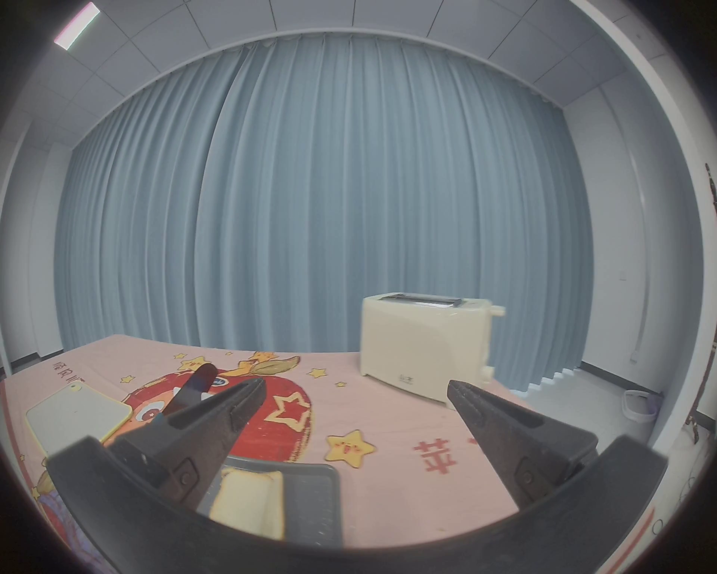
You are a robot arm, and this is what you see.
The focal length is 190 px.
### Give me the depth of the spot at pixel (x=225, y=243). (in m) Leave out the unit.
0.881

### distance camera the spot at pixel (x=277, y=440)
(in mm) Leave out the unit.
197

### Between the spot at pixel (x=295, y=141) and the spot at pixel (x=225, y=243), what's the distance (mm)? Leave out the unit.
658

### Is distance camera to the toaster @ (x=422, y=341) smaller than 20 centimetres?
no

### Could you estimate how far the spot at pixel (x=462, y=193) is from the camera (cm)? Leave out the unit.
94.5

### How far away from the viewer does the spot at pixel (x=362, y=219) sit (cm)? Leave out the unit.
93.2

